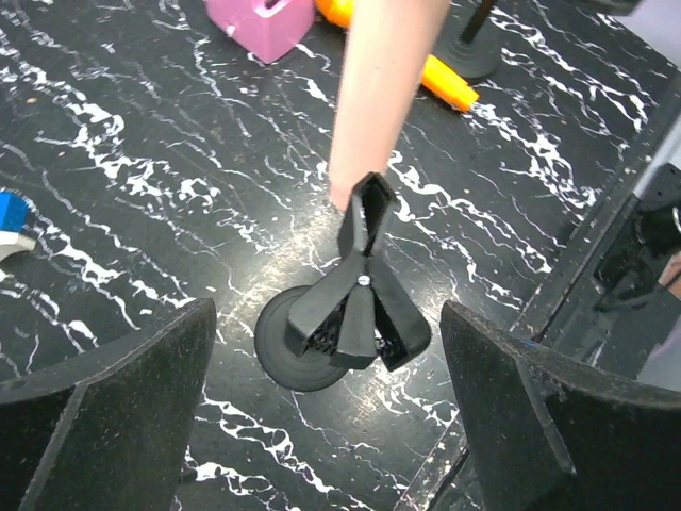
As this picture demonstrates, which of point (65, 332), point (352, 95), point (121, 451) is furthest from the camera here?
point (65, 332)

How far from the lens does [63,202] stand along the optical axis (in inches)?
17.33

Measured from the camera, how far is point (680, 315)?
507mm

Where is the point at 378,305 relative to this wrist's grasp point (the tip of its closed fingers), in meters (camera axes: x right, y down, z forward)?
(0.018, -0.002, 0.000)

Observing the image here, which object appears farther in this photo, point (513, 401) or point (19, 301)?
point (19, 301)

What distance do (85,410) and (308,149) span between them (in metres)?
0.445

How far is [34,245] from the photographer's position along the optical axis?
428mm

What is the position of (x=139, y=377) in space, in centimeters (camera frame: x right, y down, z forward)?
(-4.2, 2.6, 9.0)

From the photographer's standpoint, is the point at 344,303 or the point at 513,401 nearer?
the point at 513,401

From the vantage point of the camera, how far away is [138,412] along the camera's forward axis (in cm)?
8.9

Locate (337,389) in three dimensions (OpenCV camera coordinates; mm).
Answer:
(5, 137, 438)

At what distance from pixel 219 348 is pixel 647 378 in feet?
1.617

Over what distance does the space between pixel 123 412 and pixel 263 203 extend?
39.7 cm

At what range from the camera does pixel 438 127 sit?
1.691 ft

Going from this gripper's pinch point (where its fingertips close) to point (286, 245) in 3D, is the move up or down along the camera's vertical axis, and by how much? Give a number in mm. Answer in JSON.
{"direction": "up", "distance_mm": 33}

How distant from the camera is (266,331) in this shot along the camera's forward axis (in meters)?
0.434

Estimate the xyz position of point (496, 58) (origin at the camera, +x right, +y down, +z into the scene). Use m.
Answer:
(0.209, -0.257, 0.528)

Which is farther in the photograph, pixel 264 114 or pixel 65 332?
pixel 264 114

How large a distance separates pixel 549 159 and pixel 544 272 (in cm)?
14.8

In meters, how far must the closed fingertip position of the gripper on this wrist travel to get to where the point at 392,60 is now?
0.094

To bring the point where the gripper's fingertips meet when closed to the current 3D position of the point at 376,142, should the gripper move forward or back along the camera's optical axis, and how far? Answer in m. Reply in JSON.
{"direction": "forward", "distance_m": 0.041}

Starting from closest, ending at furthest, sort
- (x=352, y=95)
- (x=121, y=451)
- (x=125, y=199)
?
(x=121, y=451), (x=352, y=95), (x=125, y=199)

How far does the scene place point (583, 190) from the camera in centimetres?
52.5

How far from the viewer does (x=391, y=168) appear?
0.496 meters

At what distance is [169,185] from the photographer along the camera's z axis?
1.504 feet

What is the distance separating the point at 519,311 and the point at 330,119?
1.040ft

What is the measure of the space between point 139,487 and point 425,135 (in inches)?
19.34
